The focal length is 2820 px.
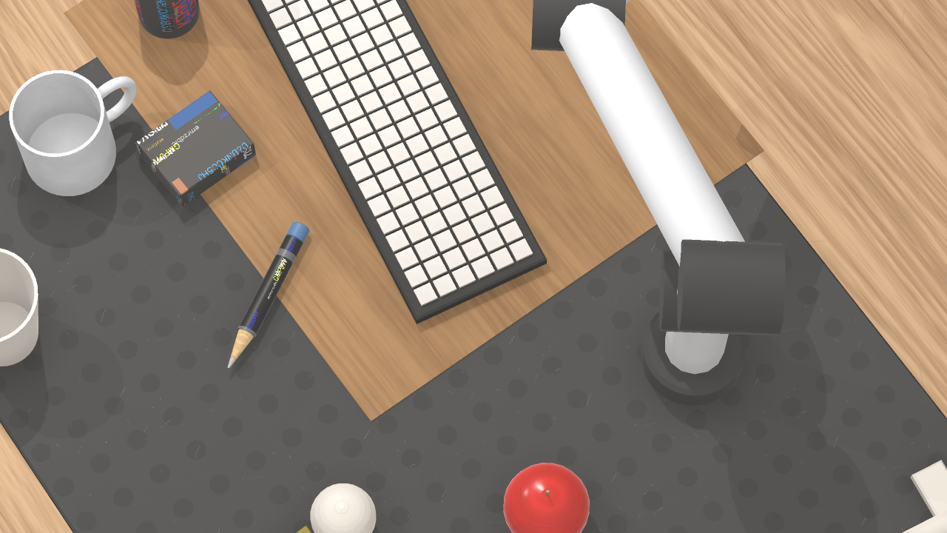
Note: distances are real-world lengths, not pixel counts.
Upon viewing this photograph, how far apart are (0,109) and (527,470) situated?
111.5cm

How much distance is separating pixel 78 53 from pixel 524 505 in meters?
1.141

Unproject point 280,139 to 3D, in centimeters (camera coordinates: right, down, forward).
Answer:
(-17.6, -11.6, 257.9)

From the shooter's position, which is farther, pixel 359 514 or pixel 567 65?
pixel 567 65

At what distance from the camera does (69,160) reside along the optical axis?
8.159 ft

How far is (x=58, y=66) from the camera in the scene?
10.828ft

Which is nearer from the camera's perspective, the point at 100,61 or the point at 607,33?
the point at 607,33

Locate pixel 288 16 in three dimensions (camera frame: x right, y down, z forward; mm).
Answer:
(-171, -231, 2605)

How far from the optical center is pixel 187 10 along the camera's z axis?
2.583 meters

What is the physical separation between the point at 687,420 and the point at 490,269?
0.221 m

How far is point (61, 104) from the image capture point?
101.04 inches

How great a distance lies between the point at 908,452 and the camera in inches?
97.35

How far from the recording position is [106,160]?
2.541 metres

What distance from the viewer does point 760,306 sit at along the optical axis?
2.051m

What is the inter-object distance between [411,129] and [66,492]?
452 millimetres

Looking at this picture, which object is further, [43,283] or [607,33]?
[43,283]

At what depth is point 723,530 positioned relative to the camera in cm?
244.8
